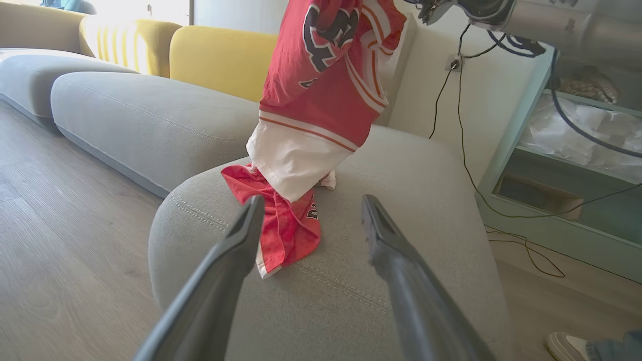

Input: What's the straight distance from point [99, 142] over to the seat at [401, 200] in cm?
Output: 116.4
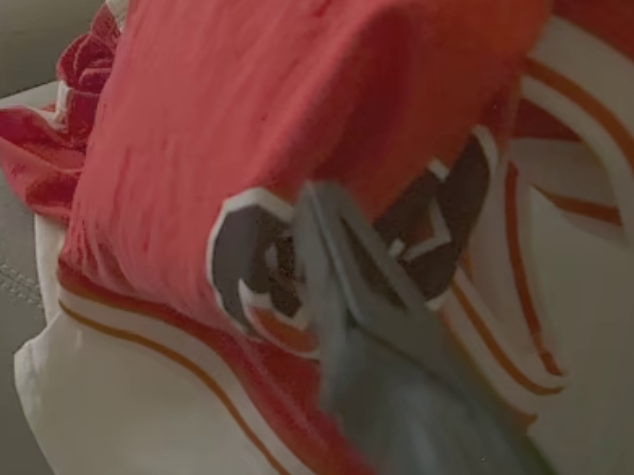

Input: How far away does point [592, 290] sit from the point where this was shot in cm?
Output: 49.5
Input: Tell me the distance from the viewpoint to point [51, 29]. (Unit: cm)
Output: 81.3
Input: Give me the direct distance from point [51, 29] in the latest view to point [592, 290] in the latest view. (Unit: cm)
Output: 59.6
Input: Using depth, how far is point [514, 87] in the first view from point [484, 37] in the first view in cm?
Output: 30.8
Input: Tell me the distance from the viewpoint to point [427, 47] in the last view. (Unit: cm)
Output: 15.7
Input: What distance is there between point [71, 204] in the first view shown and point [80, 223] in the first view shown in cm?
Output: 13.3
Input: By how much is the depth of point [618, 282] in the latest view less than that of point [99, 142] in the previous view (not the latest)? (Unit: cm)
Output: 44.7
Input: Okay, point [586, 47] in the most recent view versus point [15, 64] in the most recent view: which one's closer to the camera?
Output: point [586, 47] in the most recent view
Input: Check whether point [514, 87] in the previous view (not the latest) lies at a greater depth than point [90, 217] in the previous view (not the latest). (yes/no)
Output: yes
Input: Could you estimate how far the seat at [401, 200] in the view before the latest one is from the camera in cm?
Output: 45.1
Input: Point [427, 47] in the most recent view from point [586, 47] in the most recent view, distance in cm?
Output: 4.6
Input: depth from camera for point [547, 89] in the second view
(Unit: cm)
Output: 18.4
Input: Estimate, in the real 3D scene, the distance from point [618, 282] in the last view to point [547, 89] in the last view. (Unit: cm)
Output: 35.4
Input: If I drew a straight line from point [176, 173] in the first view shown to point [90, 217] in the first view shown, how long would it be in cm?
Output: 34.6
